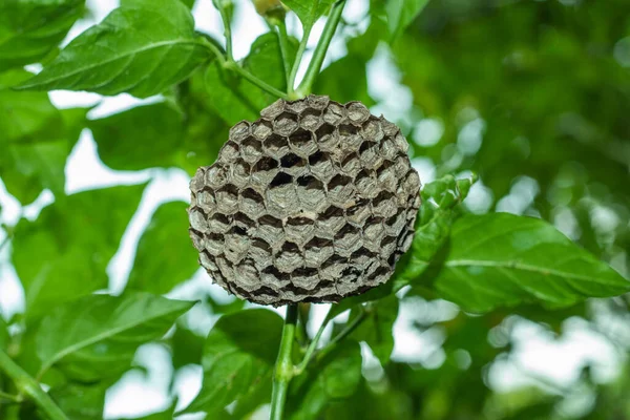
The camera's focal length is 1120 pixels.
Euclidean the green leaf at column 103, row 333–the wasp nest at column 305, row 203 (centimetres) = 9.5
sensor-to-green leaf at column 103, row 333 distance (centimetres) = 29.7
the green leaf at column 103, row 333 width across (centimetres) = 2.2
object width the wasp nest at column 305, row 203 (centimetres) = 4.7
